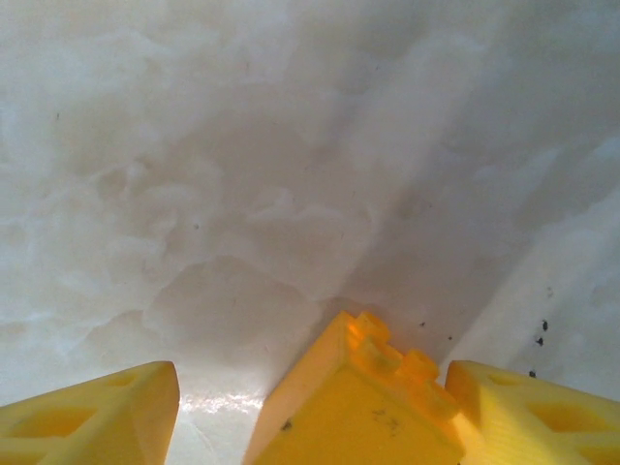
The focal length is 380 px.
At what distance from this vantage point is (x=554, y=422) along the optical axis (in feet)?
0.24

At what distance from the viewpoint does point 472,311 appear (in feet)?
0.34

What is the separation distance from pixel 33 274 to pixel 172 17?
3.28 inches

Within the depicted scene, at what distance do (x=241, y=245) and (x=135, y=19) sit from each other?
0.07m

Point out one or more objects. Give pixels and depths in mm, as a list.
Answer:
- orange-yellow lego (357, 407): 75 mm

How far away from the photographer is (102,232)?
108 millimetres

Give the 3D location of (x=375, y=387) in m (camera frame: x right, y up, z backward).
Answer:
(0.013, -0.029, -0.074)

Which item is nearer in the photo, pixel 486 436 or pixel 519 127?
pixel 486 436

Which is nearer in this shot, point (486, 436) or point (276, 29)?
point (486, 436)

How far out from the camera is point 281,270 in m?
0.10

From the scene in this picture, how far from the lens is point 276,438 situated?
7.8cm

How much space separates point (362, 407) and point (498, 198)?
0.205 ft

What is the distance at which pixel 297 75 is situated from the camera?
0.322 feet

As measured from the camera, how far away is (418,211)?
0.328 ft

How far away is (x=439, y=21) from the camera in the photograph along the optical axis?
0.09 m

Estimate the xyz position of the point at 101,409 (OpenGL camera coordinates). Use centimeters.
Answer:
(-3.7, -3.1, -6.7)

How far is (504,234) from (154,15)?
10.8 centimetres
